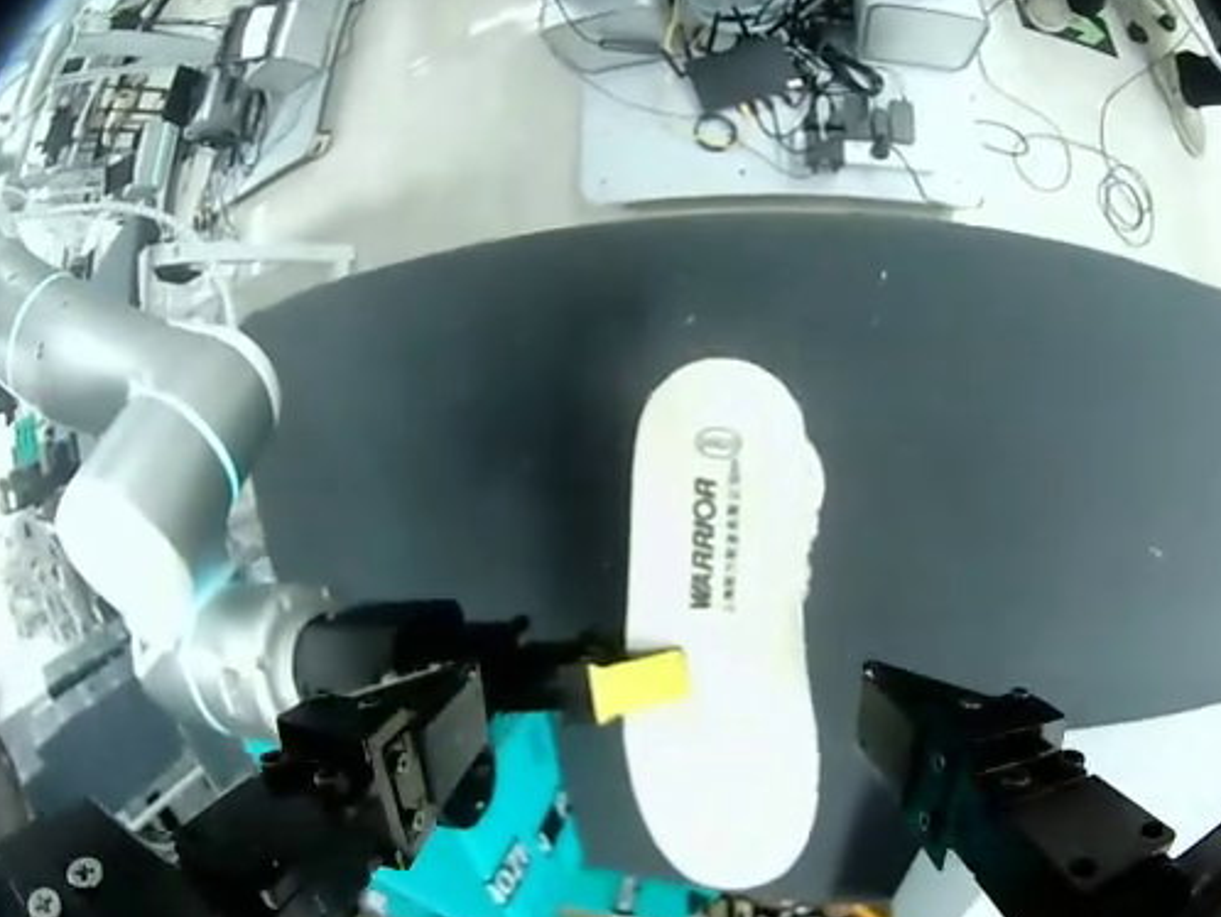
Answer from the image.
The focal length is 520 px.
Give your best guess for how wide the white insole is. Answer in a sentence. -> Side to side, the width of the white insole is about 7.0 cm.
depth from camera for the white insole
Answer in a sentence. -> The white insole sits 19.3 cm from the camera.
